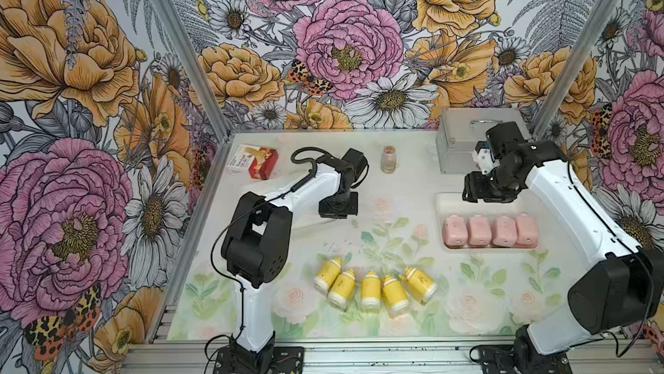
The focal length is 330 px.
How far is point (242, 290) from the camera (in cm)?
56.3
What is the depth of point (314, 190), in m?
0.619
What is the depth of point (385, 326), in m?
0.812
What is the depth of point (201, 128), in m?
1.124
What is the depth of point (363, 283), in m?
0.802
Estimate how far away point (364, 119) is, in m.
1.253
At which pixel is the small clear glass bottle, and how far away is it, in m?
(388, 154), 1.056 m
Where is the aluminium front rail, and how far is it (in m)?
(170, 364), 0.937 m
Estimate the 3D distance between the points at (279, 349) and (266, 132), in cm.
76.6
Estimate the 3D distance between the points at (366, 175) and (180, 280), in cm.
59.5
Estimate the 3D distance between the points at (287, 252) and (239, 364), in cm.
32.7
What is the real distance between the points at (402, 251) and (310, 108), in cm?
60.6
